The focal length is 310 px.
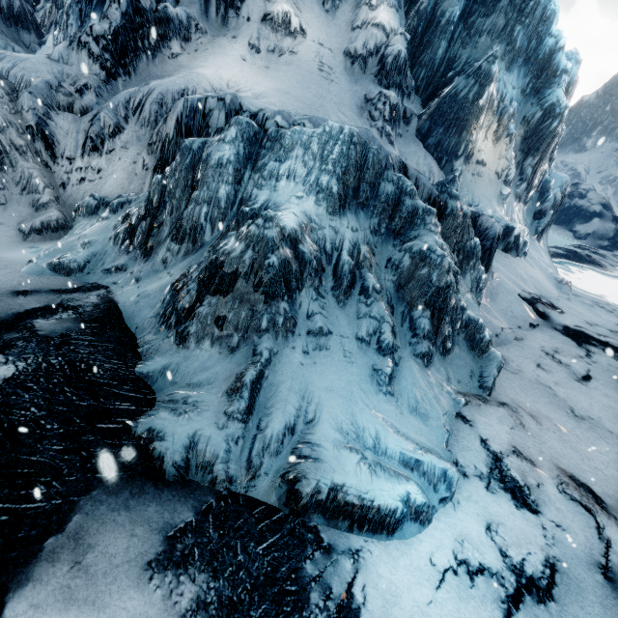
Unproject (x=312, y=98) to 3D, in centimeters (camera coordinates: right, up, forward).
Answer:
(16, 991, 1458)

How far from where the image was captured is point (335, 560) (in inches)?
175

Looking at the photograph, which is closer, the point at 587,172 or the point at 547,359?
the point at 547,359

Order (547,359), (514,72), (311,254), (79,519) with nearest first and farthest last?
(79,519) → (311,254) → (547,359) → (514,72)

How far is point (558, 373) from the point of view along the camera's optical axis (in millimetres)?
10250

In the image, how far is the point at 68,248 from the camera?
883cm

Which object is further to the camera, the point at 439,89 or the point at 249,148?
the point at 439,89

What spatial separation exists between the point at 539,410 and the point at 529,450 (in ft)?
6.97

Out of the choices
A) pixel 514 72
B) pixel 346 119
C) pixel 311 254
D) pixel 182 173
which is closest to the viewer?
pixel 311 254

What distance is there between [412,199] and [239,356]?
617 centimetres

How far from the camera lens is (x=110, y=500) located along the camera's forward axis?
4.15 metres

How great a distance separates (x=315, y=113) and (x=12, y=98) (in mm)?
10561

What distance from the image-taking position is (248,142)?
8.34 metres

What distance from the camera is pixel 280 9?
1591 centimetres

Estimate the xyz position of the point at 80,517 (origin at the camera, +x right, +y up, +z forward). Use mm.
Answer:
(-2880, -2624, 3896)

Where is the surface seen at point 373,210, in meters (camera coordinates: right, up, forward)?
(1.74, 2.66, 8.38)

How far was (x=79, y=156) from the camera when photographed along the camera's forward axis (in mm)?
10211

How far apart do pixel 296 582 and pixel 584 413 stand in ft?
30.9

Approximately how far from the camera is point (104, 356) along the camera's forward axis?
5.74 m

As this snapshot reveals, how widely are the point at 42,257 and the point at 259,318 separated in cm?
694

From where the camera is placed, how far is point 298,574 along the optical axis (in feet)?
13.4

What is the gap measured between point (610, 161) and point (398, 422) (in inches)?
3887

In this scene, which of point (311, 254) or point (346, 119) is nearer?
point (311, 254)
